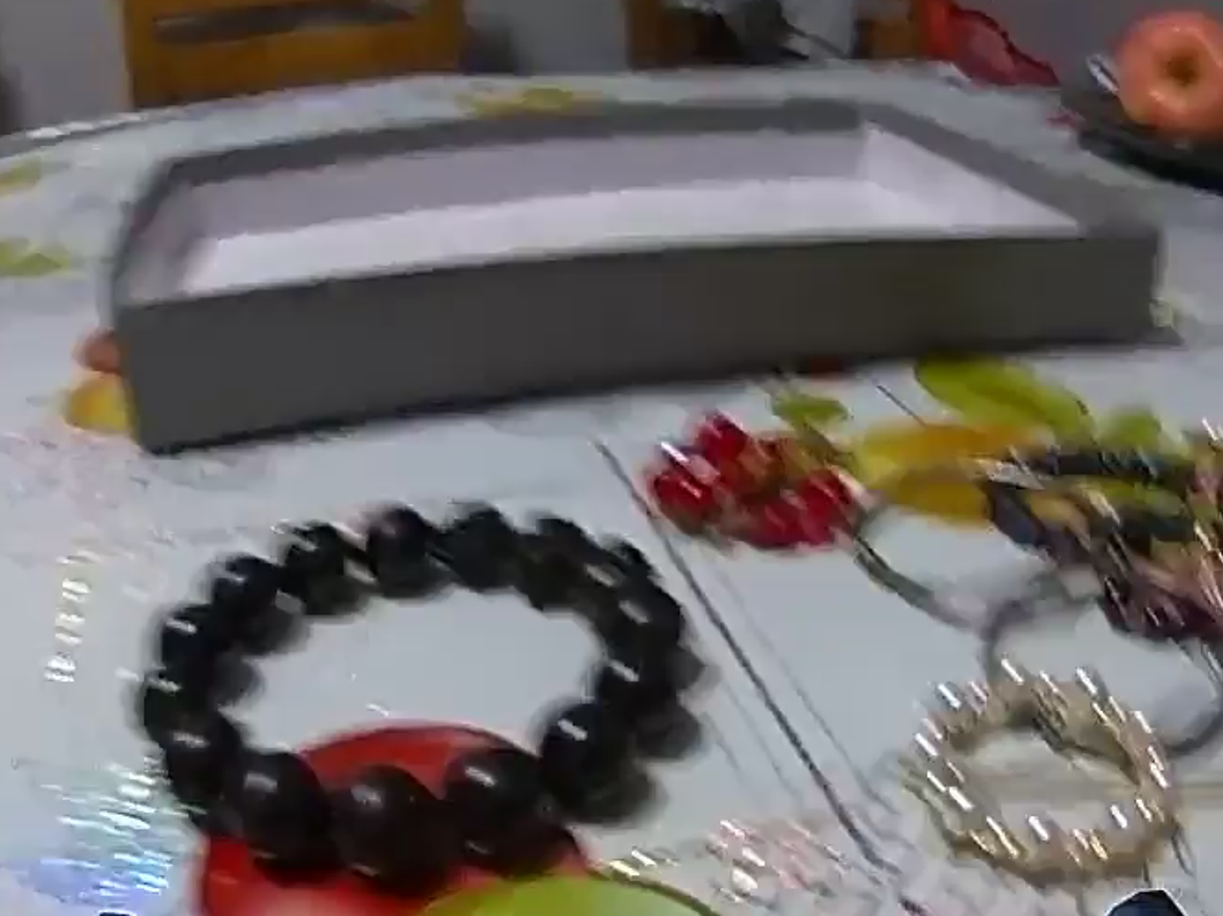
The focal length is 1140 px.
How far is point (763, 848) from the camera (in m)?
0.147
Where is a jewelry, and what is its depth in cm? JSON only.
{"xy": [401, 835], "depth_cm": 13.8}
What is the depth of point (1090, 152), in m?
0.508
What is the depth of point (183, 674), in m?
0.162
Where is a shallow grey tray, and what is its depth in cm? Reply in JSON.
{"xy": [246, 294], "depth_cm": 23.0}
